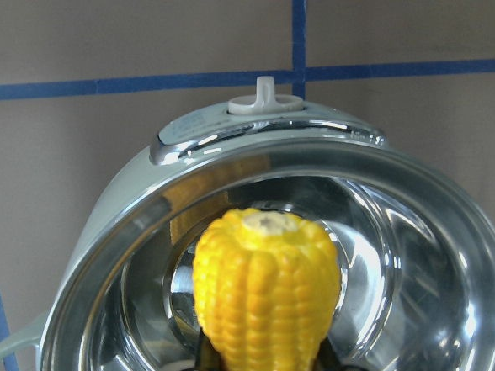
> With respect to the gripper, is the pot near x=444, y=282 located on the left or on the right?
right
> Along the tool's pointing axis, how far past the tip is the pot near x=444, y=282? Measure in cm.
6.3
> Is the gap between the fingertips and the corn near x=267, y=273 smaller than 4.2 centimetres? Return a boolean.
false
